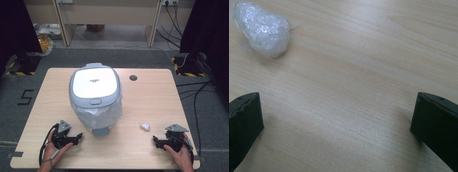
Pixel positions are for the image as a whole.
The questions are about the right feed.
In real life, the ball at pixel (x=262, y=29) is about 44mm long.
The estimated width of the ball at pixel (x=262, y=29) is 30mm.
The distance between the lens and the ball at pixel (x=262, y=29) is 109mm.
